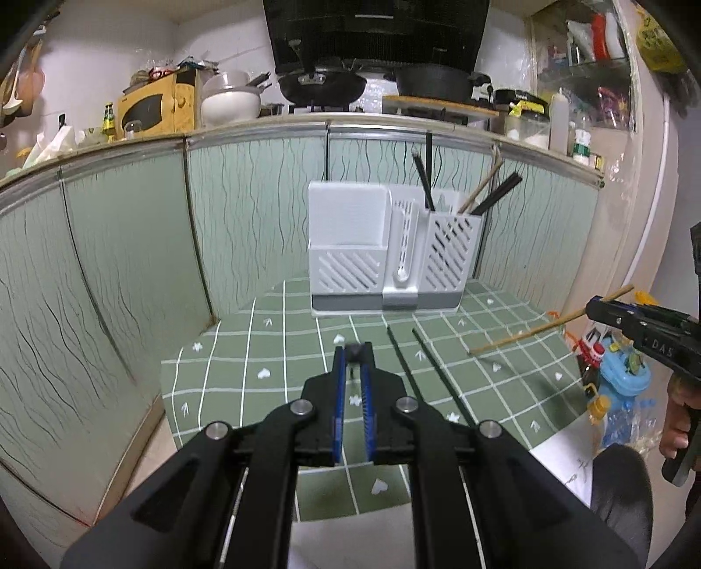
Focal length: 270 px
proximity winner the spot at pixel x=485, y=356 vs the spot at pixel x=442, y=204 ... The spot at pixel x=485, y=356.
the spot at pixel x=194, y=186 depth (from camera) ... 690 mm.
the spot at pixel x=399, y=286 z distance from camera ... 390 mm.
sensor-to-spot at pixel x=412, y=268 distance ... 375 mm.
camera depth of the spot at pixel x=333, y=314 ... 396 mm.
